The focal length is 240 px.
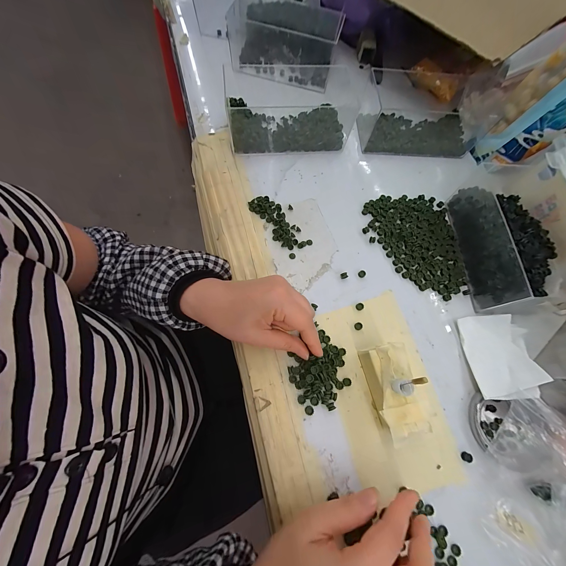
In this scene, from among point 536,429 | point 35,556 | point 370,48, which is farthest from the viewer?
point 370,48

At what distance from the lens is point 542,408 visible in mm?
244

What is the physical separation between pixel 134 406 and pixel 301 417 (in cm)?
16.1

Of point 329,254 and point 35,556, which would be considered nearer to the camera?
point 35,556

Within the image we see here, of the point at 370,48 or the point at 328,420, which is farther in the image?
the point at 370,48

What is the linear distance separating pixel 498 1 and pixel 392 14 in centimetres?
77.0

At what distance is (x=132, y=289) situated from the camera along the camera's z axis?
251mm

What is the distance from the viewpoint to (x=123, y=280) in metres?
0.28

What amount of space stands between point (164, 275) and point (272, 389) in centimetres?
16.1

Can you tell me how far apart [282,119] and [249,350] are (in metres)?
0.36

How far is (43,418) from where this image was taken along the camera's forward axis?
0.523ft

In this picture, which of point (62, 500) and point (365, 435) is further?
point (365, 435)

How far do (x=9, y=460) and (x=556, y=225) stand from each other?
0.55 meters

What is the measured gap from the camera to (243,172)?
35.6 cm

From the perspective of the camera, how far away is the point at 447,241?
1.087ft

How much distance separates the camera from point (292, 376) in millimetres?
259

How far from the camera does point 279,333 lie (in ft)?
0.77

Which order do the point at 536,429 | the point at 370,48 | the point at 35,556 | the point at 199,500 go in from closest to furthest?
1. the point at 35,556
2. the point at 536,429
3. the point at 199,500
4. the point at 370,48

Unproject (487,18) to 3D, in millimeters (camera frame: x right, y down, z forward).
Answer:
(735, -949, 866)

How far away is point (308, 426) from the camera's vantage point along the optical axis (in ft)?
0.81

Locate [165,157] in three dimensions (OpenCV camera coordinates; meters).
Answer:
(-0.677, -0.720, 1.385)

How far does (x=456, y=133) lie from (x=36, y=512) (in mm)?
640

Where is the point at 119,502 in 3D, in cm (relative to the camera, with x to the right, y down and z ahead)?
(-13.6, 18.2, 20.1)
